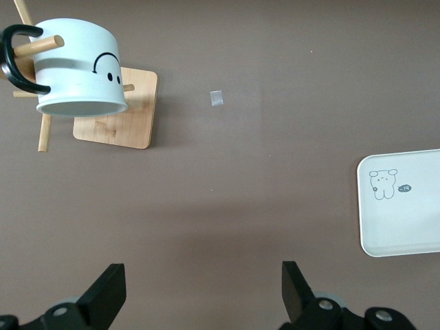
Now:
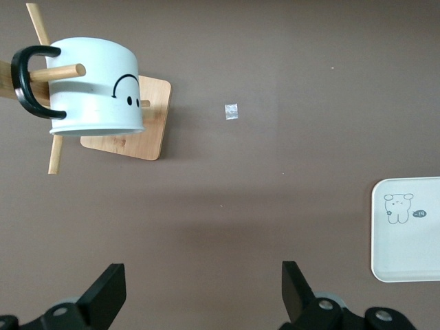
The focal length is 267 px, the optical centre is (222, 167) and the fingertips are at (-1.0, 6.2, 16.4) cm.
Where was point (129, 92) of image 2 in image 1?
[109, 68]
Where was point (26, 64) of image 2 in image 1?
[10, 40]
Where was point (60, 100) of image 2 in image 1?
[44, 76]
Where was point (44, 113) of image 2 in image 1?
[30, 87]
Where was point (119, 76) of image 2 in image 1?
[99, 54]
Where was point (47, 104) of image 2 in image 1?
[33, 80]
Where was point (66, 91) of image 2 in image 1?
[49, 68]
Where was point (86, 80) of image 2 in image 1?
[67, 56]
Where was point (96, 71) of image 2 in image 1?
[77, 48]
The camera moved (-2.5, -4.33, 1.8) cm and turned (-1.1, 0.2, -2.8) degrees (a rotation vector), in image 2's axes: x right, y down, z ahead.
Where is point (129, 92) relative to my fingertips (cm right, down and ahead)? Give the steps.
Same point in image 1: (109, 68)
Lens distortion: small
Without the rotation = (109, 68) rotated by (1.1, -0.2, 2.8) degrees = (112, 56)
Shift in y = 56 - 92 = -36 px
Pixels from centre = 56 - 167 = -111 px
Depth = (focal length * move down - pixels from centre * move ahead) / shift = (267 * (-4.33) - (-111) * 1.8) / (-36) = (-1156.11 - (-199.8)) / (-36) = -956.31 / (-36) = 26.6 cm
Right of the camera = (x - centre x) * depth / focal length = (129 - 222) * 26.6 / 267 = -9.3 cm
Down from the camera = (y - centre y) * depth / focal length = (92 - 167) * 26.6 / 267 = -7.5 cm
From the fingertips = (right, down, depth) - fingertips = (-9.3, -7.5, 26.6) - (-1.0, 6.2, 16.4) = (-8.3, -13.7, 10.2) cm
Is that point where the fingertips would close? no
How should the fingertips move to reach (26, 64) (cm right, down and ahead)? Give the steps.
Same point in image 1: (10, 40)
Lens distortion: small
Without the rotation = (10, 40) rotated by (1.1, -0.2, 2.8) degrees = (13, 23)
Shift in y = 23 - 64 = -41 px
Pixels from centre = 23 - 167 = -144 px
Depth = (focal length * move down - pixels from centre * move ahead) / shift = (267 * (-4.33) - (-144) * 1.8) / (-41) = (-1156.11 - (-259.2)) / (-41) = -896.91 / (-41) = 21.9 cm
Right of the camera ~ -16.2 cm
Down from the camera ~ -8.6 cm
From the fingertips = (right, down, depth) - fingertips = (-16.2, -8.6, 21.9) - (-1.0, 6.2, 16.4) = (-15.2, -14.8, 5.5) cm
Is that point where the fingertips would close? no
